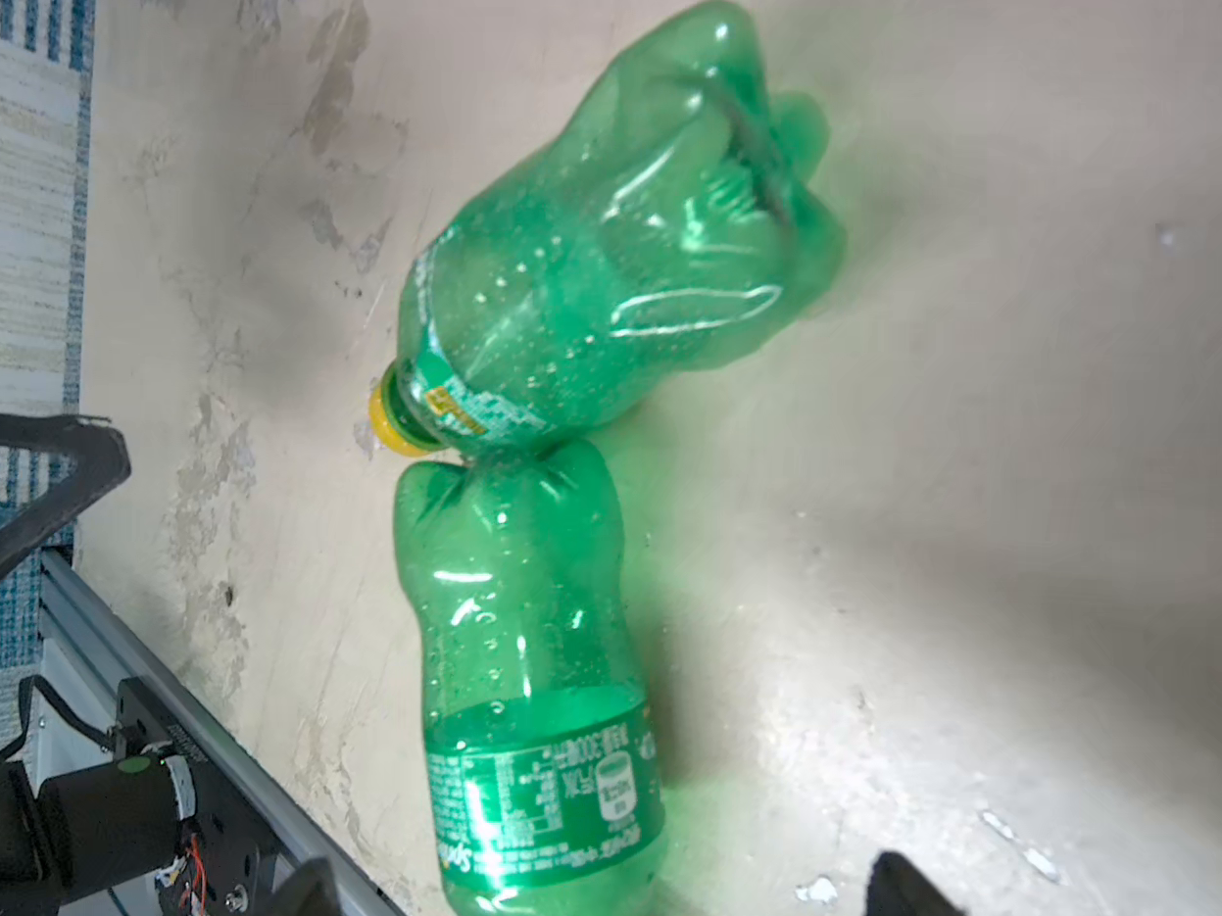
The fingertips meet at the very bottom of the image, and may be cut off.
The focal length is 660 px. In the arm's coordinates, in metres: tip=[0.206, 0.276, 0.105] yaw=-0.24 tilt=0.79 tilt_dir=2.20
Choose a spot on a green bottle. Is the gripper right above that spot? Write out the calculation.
Green bottle: at (653, 245)
Going straight down, the gripper lands at: (814, 741)
Offset right in the image ≈ -0.006 m
Offset up in the image ≈ 0.098 m
Image right, in the arm's axes = (cos(yaw), sin(yaw)) = (cos(-0.24), sin(-0.24)) = (0.971, -0.238)
Image up, in the arm's axes = (-sin(yaw), cos(yaw)) = (0.238, 0.971)
Move = offset right * image right + offset up * image up = -0.006 * (0.971, -0.238) + 0.098 * (0.238, 0.971) = (0.017, 0.097) m
Target = tip + move = (0.206, 0.276) + (0.017, 0.097) = (0.223, 0.373) m
Distance to move = sqrt(0.017^2 + 0.097^2) = 0.098 m
Lined up (within 0.02 m)? 0.098 >= 0.02, so no
